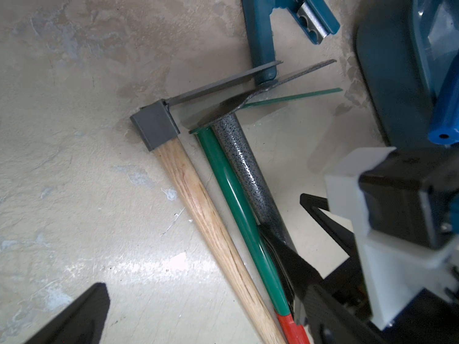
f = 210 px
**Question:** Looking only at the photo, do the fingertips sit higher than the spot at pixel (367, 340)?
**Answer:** Yes.

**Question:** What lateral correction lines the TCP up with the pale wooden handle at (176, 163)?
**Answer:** Left: 2.8 centimetres.

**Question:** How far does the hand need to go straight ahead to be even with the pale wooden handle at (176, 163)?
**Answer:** Around 10.0 centimetres.

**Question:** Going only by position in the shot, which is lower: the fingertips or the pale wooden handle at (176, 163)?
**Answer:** The fingertips.

